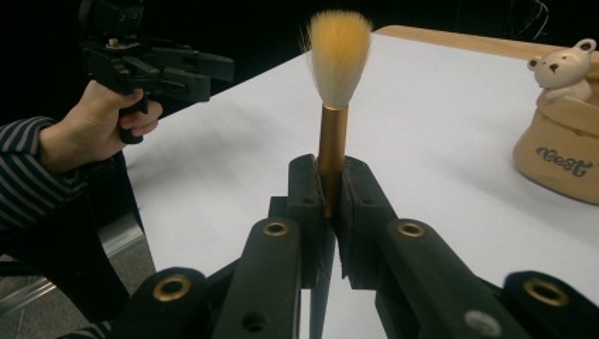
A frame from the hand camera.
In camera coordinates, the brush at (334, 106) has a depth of 86 millimeters.
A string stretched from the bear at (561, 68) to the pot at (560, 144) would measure 53 millimeters.
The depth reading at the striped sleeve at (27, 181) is 308 millimeters.
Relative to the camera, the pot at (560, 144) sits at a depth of 213 millimeters.
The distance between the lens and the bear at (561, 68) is 194 millimeters.
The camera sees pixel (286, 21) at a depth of 1005 millimeters.
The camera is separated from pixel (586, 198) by 218 millimeters.
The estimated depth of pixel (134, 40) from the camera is 307 millimeters.
